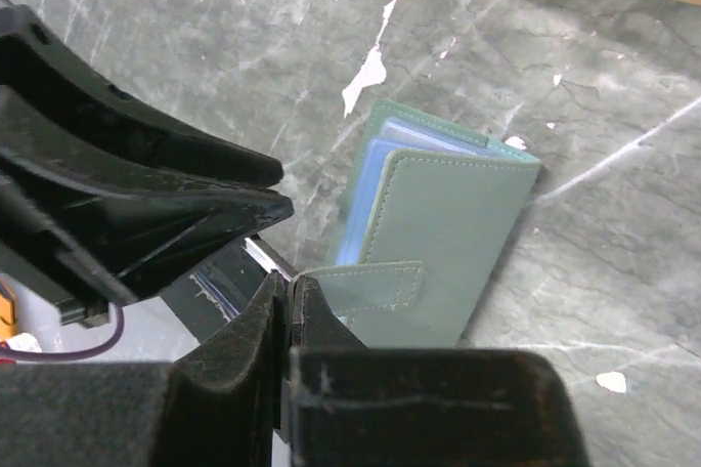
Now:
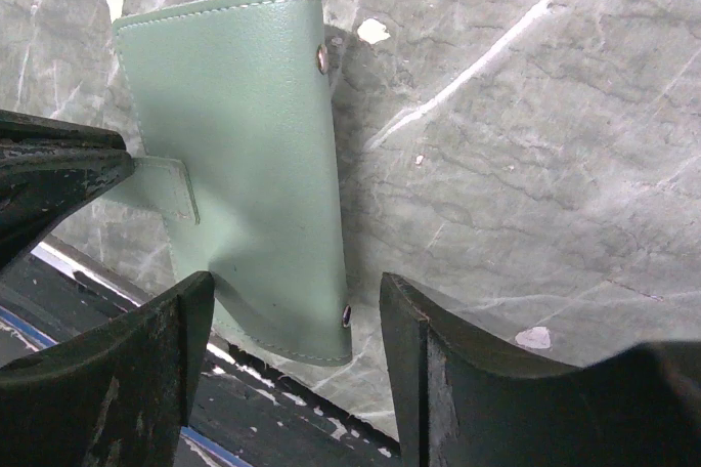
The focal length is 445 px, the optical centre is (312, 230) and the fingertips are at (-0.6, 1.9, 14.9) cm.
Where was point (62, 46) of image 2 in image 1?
[309, 124]
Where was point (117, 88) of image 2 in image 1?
[337, 154]
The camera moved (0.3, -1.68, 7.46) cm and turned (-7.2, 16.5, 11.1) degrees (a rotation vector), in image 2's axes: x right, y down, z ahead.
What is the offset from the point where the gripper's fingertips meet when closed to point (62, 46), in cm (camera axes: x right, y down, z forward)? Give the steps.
In image 1: (309, 124)
Lens distortion: small
Corrected for the turn = (309, 124) rotated by (7.2, -16.5, -11.1) degrees = (146, 71)
Disparity in x = 146 − 62 = 84 px
Pixels from centre = 146 − 312 = -166 px
Depth = (focal length × move right − pixels from centre × move ahead) / disparity = (445 × 0.3 − (-166) × 7.46) / 84 = (133.5 − (-1238.36)) / 84 = 1371.86 / 84 = 16.3 cm
Right of the camera ≈ -9.3 cm
Down from the camera ≈ -6.8 cm
From the fingertips = (right, down, depth) − fingertips = (-9.3, -6.8, 16.3) − (-0.6, 1.9, 14.9) = (-8.7, -8.7, 1.4) cm
Is that point where the fingertips would close? no
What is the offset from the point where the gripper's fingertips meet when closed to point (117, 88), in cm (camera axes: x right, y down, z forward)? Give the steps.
In image 1: (337, 154)
Lens distortion: small
Corrected for the turn = (337, 154) rotated by (7.2, -16.5, -11.1) degrees = (184, 101)
Disparity in x = 184 − 117 = 67 px
Pixels from centre = 184 − 312 = -128 px
Depth = (focal length × move right − pixels from centre × move ahead) / disparity = (445 × 0.3 − (-128) × 7.46) / 67 = (133.5 − (-954.88)) / 67 = 1088.38 / 67 = 16.2 cm
Right of the camera = (x − centre x) × depth / focal length = (117 − 312) × 16.2 / 445 = -7.1 cm
Down from the camera = (y − centre y) × depth / focal length = (88 − 230) × 16.2 / 445 = -5.2 cm
From the fingertips = (right, down, depth) − fingertips = (-7.1, -5.2, 16.2) − (-0.6, 1.9, 14.9) = (-6.5, -7.1, 1.3) cm
Is that point where the fingertips would close? no
